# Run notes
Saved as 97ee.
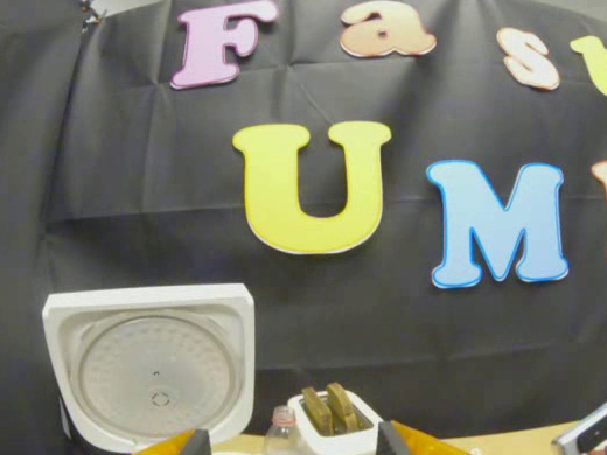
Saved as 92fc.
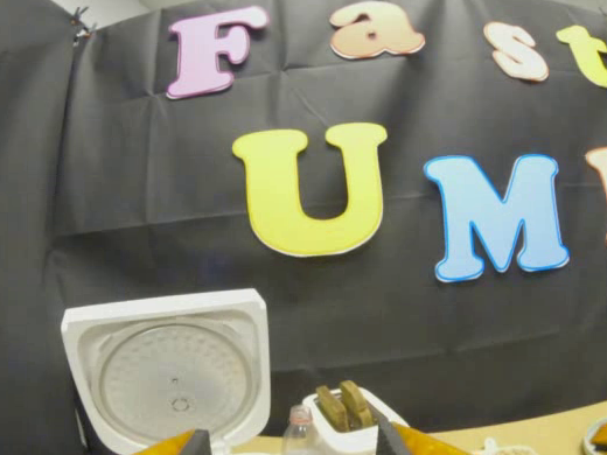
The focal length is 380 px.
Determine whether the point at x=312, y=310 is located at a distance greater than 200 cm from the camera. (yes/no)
no
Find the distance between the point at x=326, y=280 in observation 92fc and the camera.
86.5 cm
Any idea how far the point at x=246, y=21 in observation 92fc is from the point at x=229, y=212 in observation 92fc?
68.1 cm
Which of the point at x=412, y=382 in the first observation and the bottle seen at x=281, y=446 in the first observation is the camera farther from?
the point at x=412, y=382 in the first observation
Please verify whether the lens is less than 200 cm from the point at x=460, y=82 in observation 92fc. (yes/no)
yes
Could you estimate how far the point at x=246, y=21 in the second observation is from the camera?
96.7 cm
